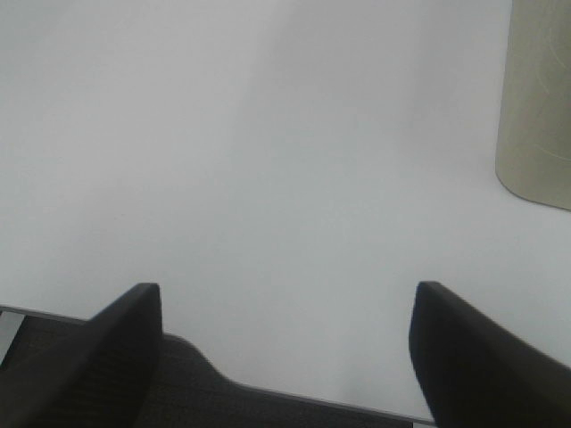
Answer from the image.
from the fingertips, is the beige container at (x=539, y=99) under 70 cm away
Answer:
yes
